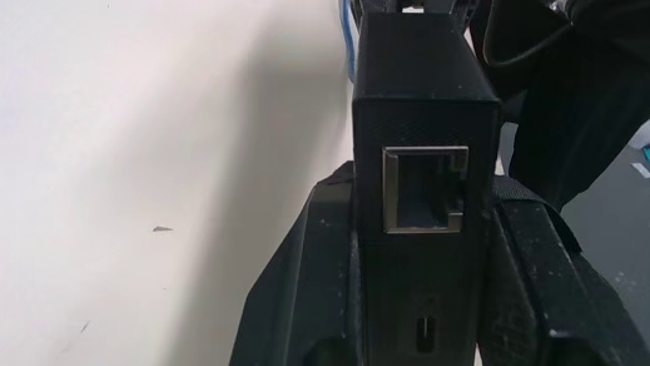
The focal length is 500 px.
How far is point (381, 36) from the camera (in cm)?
8.6
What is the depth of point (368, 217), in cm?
7.0
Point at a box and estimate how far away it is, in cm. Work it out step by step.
Pixel: (421, 201)
Edge pixels: (356, 201), (490, 201)
Apparent size = 490 - 356 = 134 px
Real size: about 1.9 cm
Depth = focal length * real size / apparent size = 500 * 1.9 / 134 = 7.1 cm
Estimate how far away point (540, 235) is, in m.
0.067
